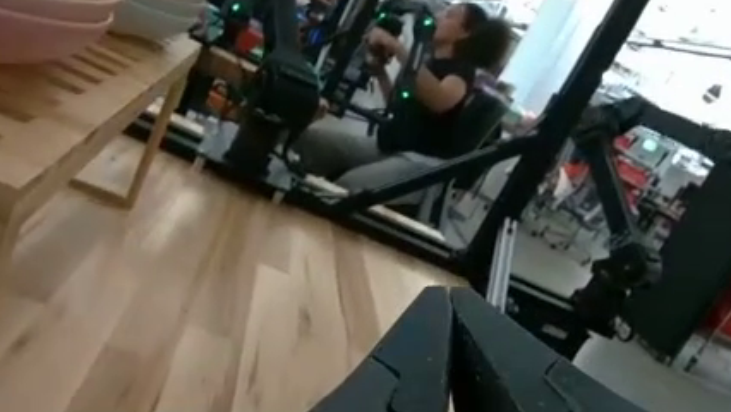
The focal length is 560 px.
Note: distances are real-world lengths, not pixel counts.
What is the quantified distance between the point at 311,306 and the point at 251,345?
10.9cm

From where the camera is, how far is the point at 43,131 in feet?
0.640

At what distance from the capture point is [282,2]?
0.750 m

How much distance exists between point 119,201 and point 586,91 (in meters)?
0.587

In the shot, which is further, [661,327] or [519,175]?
[661,327]

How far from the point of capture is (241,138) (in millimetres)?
744

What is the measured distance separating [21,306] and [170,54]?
7.78 inches

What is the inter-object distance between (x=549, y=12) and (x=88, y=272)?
481.6 centimetres

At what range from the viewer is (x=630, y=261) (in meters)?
0.847

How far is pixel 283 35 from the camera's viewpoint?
0.754m

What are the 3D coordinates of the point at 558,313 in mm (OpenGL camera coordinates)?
(312, -173, -875)

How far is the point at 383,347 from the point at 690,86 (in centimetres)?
495.0

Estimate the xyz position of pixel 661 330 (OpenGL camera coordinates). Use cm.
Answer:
(202.4, -85.2, -364.0)

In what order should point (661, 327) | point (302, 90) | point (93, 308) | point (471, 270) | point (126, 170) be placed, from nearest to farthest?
point (93, 308) < point (126, 170) < point (302, 90) < point (471, 270) < point (661, 327)

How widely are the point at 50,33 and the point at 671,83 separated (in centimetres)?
486.7

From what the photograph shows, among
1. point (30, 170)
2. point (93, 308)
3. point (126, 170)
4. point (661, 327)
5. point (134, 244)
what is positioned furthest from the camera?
point (661, 327)

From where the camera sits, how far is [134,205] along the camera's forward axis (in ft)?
1.833

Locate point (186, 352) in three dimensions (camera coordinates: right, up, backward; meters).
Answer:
(-0.125, -0.103, -0.396)

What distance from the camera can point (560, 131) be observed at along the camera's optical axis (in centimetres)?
75.8

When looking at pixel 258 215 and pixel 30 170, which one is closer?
pixel 30 170

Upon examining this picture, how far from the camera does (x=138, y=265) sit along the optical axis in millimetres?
469

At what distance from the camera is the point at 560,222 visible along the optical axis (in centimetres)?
544.8

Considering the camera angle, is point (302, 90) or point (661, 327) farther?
point (661, 327)
